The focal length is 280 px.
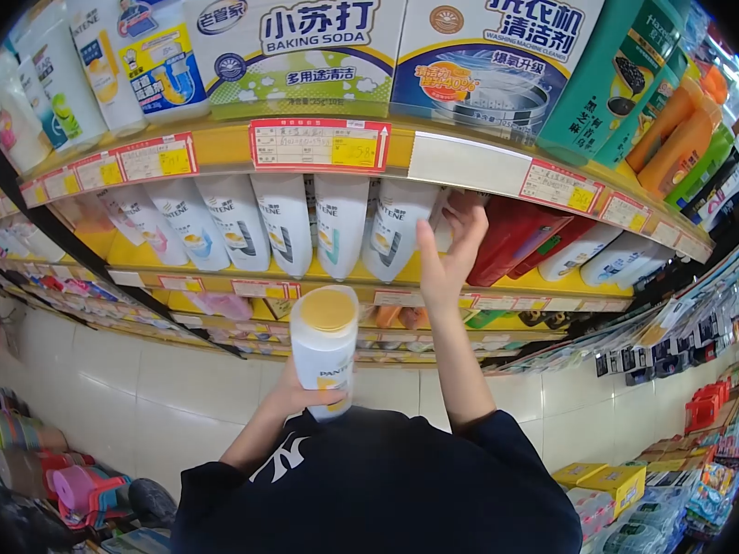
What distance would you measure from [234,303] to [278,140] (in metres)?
0.46

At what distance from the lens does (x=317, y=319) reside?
0.22 m

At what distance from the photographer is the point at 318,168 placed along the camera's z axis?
0.623 feet

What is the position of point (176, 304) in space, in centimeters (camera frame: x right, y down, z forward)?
(-52.3, 7.2, 63.7)

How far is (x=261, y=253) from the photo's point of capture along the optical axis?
374mm

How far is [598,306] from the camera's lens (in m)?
0.48

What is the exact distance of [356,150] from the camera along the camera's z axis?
0.18m

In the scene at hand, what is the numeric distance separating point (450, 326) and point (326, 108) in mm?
247

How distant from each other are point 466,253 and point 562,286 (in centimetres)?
30.7

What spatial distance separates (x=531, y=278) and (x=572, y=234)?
156mm

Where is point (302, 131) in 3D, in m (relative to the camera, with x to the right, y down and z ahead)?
(-0.044, -0.097, 0.167)

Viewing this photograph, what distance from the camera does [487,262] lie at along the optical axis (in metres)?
0.37

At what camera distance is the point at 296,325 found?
0.22 m

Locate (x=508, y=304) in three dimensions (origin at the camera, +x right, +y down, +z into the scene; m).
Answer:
(0.243, 0.047, 0.453)

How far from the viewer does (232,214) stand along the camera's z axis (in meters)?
0.29

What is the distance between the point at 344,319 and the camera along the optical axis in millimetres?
225
